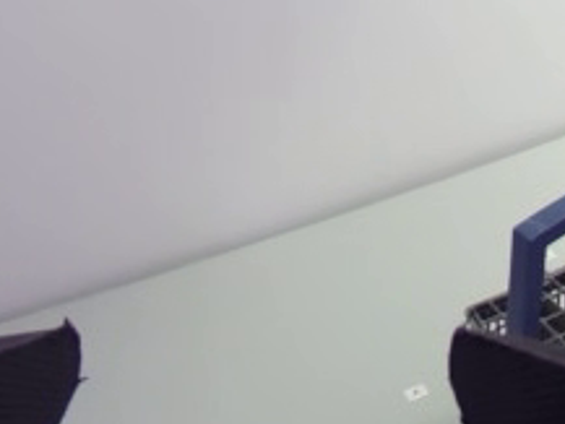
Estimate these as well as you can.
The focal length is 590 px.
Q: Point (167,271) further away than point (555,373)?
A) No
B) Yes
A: B)
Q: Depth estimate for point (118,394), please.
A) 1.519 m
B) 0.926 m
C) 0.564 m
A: C)
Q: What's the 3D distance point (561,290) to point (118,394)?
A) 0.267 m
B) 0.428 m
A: B)
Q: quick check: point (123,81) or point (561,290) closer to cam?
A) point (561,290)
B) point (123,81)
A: A)
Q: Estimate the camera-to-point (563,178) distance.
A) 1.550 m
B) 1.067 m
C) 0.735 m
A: C)
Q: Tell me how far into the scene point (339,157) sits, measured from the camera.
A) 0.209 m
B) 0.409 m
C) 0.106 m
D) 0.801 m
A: D)
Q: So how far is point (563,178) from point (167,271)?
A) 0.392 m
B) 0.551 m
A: B)
